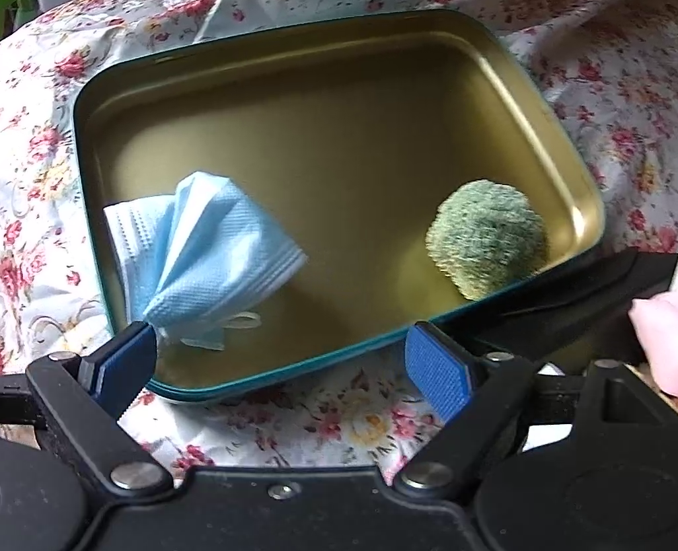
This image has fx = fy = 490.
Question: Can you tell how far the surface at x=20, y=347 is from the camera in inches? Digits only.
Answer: 10.7

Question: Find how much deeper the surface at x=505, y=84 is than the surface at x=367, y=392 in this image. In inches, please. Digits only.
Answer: 3.7

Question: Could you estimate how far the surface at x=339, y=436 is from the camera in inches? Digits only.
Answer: 9.3

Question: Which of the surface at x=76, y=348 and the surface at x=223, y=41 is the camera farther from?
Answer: surface at x=223, y=41

